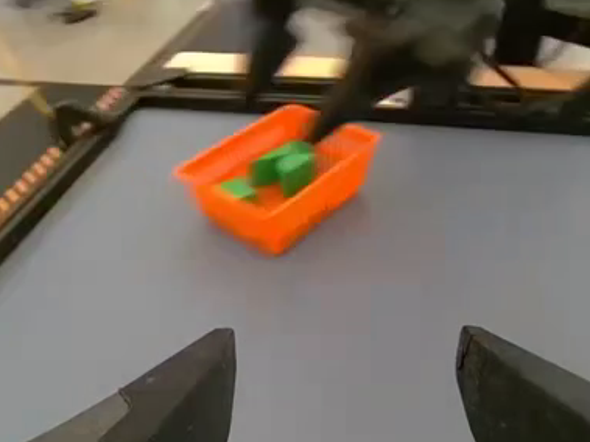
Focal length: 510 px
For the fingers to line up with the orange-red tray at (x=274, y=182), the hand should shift 36 millimetres to the left.
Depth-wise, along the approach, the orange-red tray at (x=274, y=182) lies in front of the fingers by 394 millimetres.
